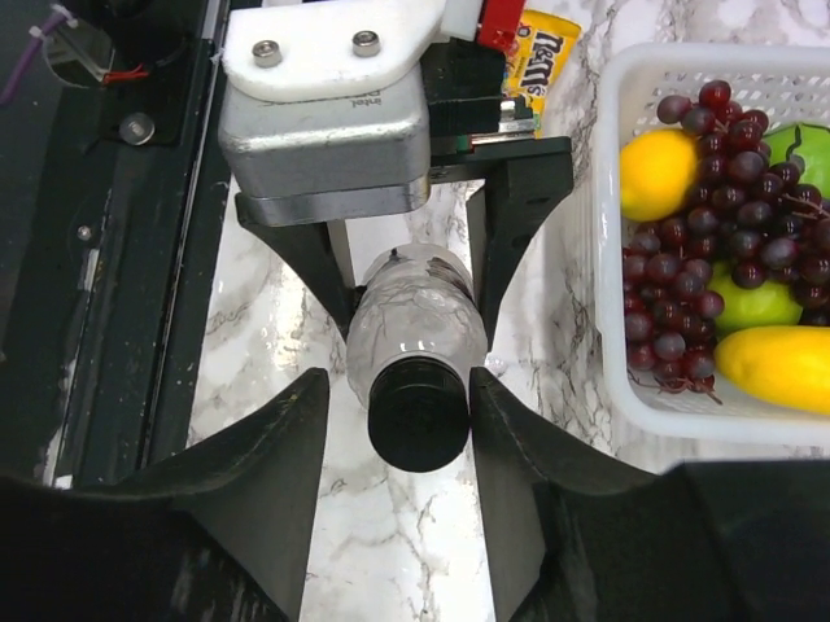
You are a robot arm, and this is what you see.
If the camera moved only as far as the black cap at pixel (x=416, y=415) is away, would it still fall short of the yellow candy packet at pixel (x=542, y=46)?
=> yes
If the yellow candy packet at pixel (x=542, y=46) slides left in the image, does the sideways gap between it and the black cap at pixel (x=416, y=415) get smaller?
=> yes
When passing the black cap at pixel (x=416, y=415) over to the yellow candy packet at pixel (x=542, y=46), does the object travel rightward in the photo?
=> yes
A horizontal line sweeps down the photo from the top edge. Which of the yellow candy packet at pixel (x=542, y=46) or the black cap at pixel (x=416, y=415) does it touch first?
=> the yellow candy packet
